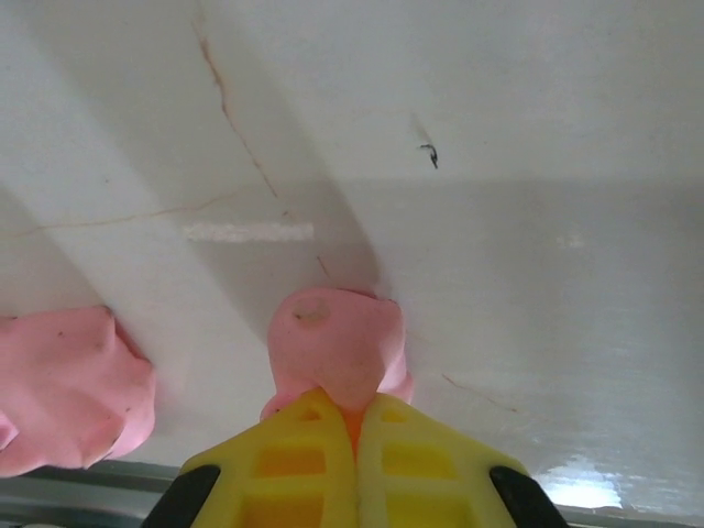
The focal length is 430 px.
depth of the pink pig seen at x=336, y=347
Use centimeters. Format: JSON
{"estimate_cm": 9.0}
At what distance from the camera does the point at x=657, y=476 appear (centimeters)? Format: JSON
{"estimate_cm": 11.1}
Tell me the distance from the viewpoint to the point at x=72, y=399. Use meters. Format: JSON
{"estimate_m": 0.101}
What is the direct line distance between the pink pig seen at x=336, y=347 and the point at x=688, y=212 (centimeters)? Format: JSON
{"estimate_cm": 7.2}
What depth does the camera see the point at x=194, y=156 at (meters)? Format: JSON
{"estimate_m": 0.090}
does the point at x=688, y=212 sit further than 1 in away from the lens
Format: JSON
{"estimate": true}
